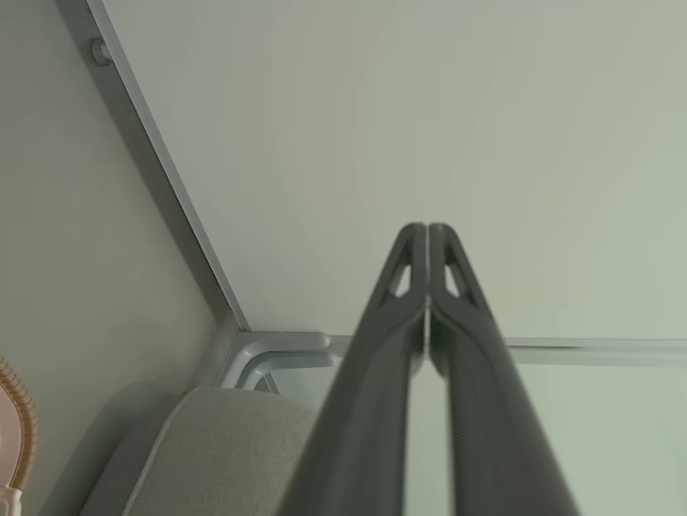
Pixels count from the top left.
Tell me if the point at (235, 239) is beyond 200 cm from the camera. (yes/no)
No.
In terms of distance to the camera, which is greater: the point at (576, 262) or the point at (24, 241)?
The point at (576, 262).
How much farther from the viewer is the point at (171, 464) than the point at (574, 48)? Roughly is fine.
16 cm.
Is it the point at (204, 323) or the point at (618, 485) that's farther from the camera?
The point at (618, 485).
